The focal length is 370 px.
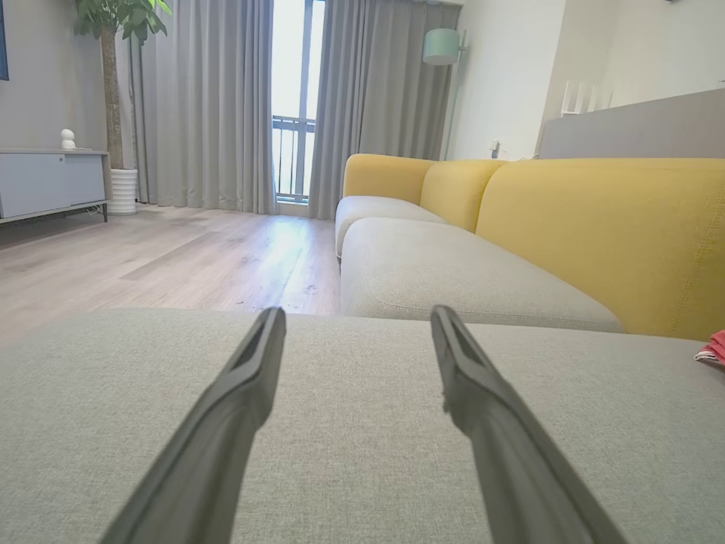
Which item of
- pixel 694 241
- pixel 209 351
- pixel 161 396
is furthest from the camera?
pixel 694 241

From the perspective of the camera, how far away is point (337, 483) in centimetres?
23.1

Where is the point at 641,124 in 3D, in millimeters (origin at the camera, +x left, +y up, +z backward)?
(-917, 487, -1216)

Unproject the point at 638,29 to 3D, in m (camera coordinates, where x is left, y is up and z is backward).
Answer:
(-1.201, 1.059, -1.600)

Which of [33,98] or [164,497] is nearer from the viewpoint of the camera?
[164,497]

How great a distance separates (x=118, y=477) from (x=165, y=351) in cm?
16.2

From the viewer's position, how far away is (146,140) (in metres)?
3.54

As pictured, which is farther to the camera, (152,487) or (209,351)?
(209,351)

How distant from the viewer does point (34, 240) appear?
2.00 metres

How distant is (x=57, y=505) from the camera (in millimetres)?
197

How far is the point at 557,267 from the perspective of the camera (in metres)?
1.07

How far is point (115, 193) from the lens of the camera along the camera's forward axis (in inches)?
113.88

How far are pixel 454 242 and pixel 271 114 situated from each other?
3.02 meters

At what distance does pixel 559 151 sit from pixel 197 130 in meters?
3.23

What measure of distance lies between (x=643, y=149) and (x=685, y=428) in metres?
1.21

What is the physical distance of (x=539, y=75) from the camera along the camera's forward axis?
190.9cm

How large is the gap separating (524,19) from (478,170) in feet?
3.48

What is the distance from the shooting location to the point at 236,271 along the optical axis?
1.87 meters

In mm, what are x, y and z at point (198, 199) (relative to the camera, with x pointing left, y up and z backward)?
(1676, 736, -3742)

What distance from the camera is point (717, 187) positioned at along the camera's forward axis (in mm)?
665

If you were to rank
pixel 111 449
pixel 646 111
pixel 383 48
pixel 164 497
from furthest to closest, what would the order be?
1. pixel 383 48
2. pixel 646 111
3. pixel 111 449
4. pixel 164 497

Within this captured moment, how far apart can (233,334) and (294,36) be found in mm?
3909
